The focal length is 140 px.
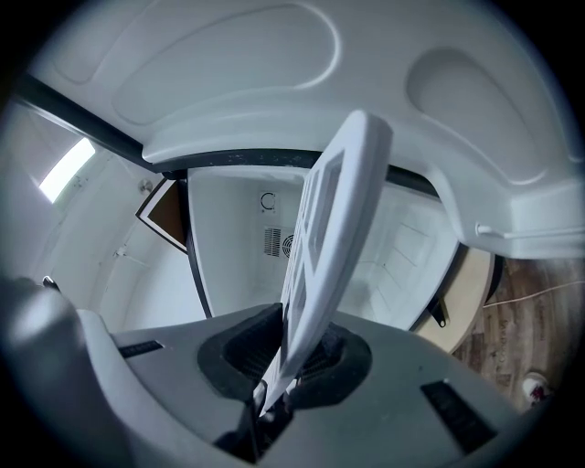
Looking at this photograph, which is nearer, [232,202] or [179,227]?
[179,227]

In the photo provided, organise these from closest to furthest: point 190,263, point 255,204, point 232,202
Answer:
point 190,263 → point 232,202 → point 255,204

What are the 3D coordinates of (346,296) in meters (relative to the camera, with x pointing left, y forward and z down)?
(-0.181, 0.414, 0.203)

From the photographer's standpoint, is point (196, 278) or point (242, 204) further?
point (242, 204)

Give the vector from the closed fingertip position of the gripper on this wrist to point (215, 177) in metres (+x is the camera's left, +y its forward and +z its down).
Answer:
(0.117, 0.090, -0.145)

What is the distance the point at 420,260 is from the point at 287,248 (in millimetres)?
319

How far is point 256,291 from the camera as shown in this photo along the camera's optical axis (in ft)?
1.42

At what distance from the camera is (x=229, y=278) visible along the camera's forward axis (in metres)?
0.31

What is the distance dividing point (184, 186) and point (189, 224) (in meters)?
0.06

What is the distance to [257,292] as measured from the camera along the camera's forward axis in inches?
16.79

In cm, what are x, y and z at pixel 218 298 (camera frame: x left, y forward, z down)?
(16.0, 26.7, 13.9)

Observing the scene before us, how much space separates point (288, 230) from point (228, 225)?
0.536 feet

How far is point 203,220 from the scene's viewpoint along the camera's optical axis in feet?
0.65

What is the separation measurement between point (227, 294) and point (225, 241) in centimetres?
13.5

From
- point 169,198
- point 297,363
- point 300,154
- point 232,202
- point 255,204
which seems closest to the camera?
point 297,363

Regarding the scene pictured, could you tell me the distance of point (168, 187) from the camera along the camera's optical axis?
15.0cm

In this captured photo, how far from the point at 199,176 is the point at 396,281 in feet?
1.41

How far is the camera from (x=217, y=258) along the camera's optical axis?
0.25 meters

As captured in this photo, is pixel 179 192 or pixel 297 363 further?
pixel 179 192

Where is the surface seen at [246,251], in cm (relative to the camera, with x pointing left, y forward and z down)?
(12.8, 37.5, 4.7)

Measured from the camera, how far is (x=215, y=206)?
21.7 centimetres

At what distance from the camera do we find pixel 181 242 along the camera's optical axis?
0.19 meters

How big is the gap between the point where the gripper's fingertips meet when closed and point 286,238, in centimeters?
28.1

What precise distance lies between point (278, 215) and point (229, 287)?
222mm

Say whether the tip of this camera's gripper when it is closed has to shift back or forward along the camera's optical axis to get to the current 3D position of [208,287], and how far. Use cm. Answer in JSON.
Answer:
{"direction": "forward", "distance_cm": 12.5}

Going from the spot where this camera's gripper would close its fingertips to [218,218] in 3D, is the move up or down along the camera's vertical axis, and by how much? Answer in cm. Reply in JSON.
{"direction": "up", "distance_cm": 8.2}

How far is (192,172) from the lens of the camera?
0.16m
